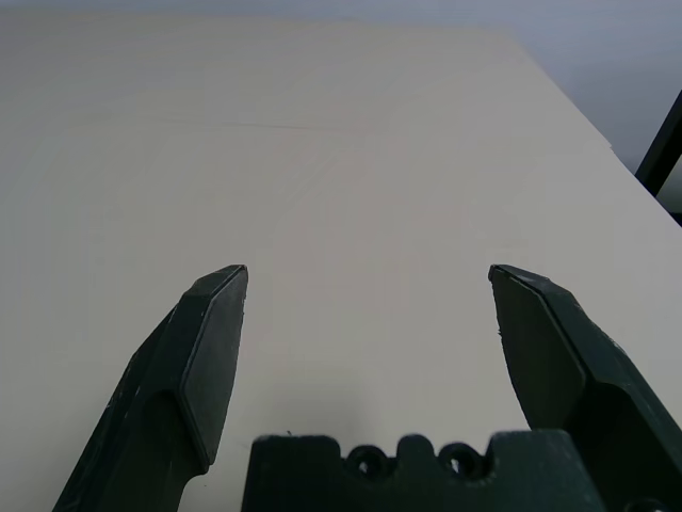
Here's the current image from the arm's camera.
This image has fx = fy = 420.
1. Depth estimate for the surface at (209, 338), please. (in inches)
3.6 in
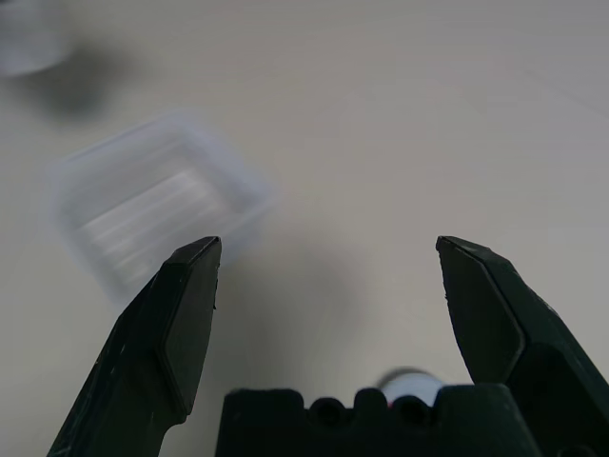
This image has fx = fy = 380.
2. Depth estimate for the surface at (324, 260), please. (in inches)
9.8 in
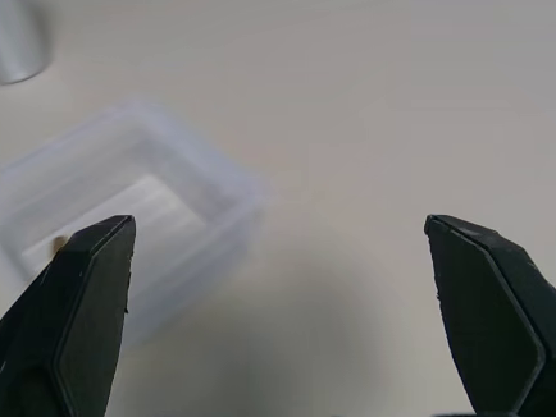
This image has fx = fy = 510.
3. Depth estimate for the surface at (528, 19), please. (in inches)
17.1 in
